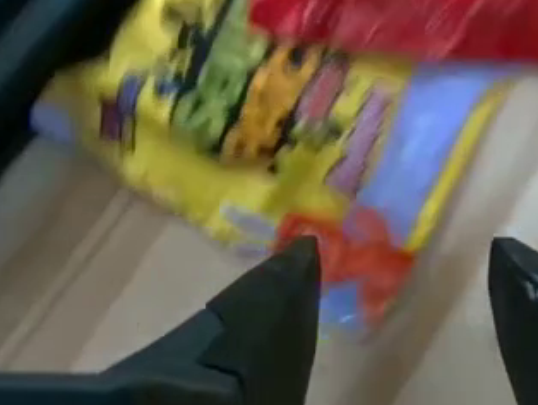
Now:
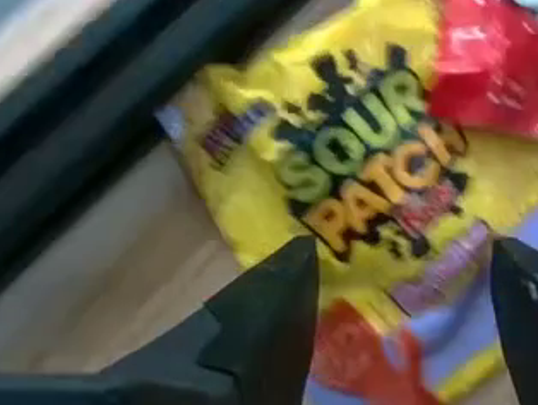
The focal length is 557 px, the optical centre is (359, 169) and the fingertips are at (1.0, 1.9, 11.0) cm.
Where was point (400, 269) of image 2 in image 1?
[323, 158]
